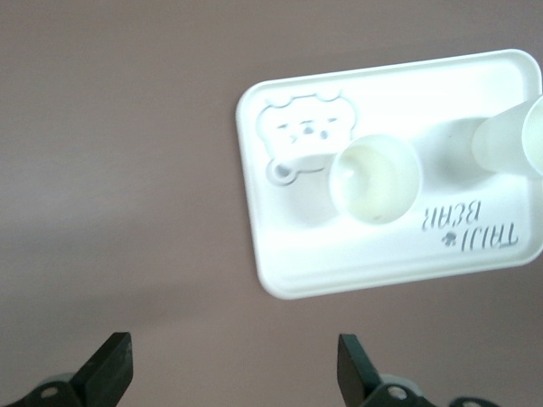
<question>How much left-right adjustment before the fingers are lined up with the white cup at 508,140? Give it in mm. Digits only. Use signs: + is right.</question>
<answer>231</answer>
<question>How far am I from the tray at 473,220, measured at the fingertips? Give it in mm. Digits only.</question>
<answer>325</answer>
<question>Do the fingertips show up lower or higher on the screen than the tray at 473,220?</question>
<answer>lower</answer>
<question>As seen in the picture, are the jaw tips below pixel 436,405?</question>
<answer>no</answer>
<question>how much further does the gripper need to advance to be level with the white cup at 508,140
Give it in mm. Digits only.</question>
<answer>152</answer>
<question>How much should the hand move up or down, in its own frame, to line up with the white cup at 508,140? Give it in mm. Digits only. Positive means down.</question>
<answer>-120</answer>
